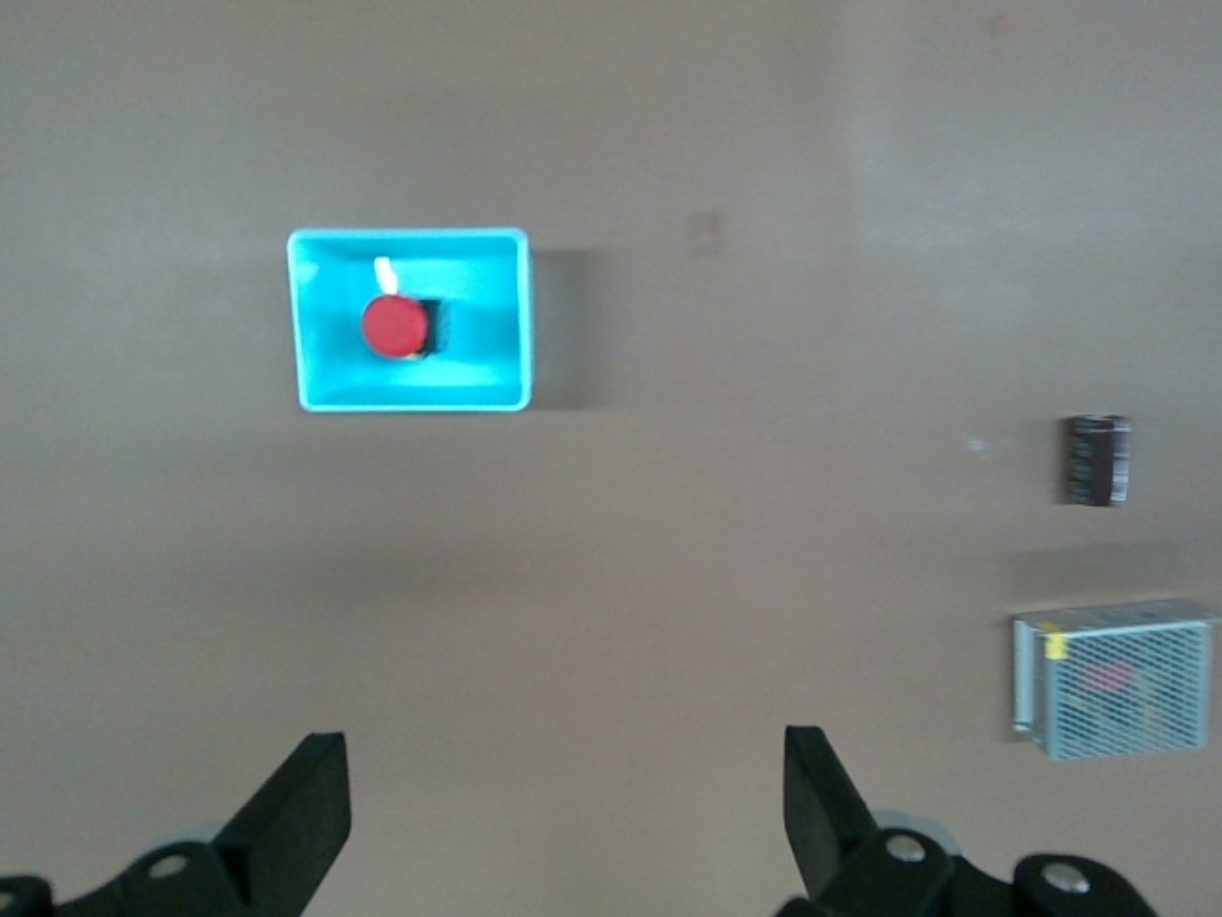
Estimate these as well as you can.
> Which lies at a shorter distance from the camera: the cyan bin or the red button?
The red button
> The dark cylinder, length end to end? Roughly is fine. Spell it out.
Sixty-four millimetres
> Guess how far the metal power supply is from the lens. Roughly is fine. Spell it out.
Five hundred twenty-five millimetres
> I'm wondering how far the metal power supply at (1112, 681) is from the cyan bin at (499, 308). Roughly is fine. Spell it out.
Five hundred ten millimetres
